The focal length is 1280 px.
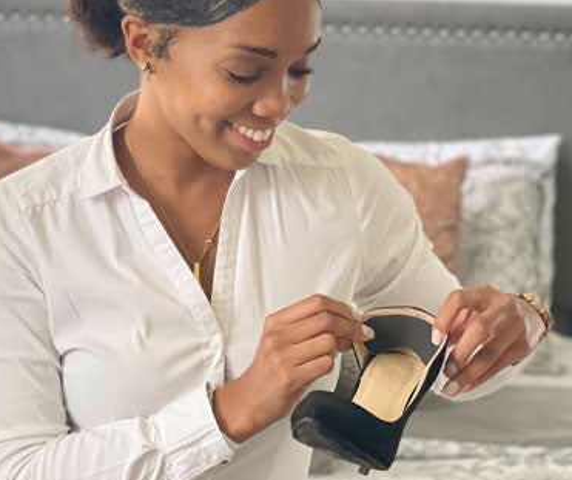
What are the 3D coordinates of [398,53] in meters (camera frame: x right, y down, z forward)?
(0.27, -0.45, 3.08)

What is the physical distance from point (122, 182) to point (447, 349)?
38cm

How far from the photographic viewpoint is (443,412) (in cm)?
229

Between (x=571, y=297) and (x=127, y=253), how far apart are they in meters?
1.95

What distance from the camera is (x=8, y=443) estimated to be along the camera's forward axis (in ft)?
4.14

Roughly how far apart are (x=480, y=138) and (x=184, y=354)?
1875 mm

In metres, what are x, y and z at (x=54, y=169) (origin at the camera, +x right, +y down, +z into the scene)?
(-0.25, -0.08, 1.38)

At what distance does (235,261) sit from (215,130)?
15 centimetres

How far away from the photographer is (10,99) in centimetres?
312

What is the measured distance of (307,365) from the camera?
1160 mm

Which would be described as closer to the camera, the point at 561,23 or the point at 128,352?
the point at 128,352

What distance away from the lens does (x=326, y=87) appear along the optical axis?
3.08 meters

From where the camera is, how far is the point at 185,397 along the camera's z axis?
48.4 inches

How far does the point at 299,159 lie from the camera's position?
1429 mm

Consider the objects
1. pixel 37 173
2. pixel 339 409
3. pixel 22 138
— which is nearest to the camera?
pixel 339 409

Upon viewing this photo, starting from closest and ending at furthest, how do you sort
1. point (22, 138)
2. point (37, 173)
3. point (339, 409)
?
point (339, 409) < point (37, 173) < point (22, 138)

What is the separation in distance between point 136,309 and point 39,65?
75.8 inches

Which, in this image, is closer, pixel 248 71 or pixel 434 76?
pixel 248 71

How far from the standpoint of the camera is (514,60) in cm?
306

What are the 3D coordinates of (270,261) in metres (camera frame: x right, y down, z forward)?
(-0.02, 0.02, 1.38)

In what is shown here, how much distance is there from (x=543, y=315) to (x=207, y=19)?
1.53ft

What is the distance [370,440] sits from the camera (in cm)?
117

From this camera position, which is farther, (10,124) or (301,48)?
(10,124)
